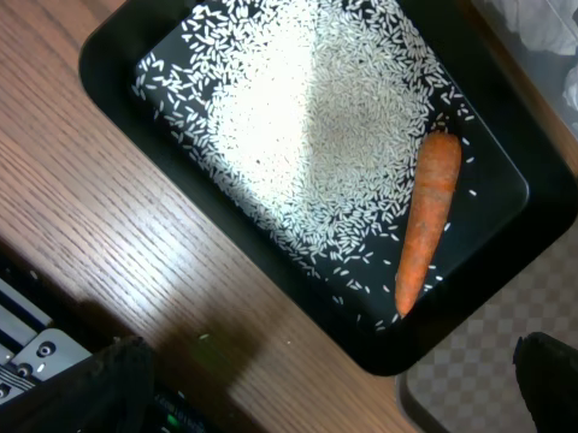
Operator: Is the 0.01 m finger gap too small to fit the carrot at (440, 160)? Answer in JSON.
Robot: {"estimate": true}
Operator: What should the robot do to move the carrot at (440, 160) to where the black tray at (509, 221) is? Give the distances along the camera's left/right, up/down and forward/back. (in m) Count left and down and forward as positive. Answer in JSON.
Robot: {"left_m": -0.065, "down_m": 0.040, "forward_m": 0.043}
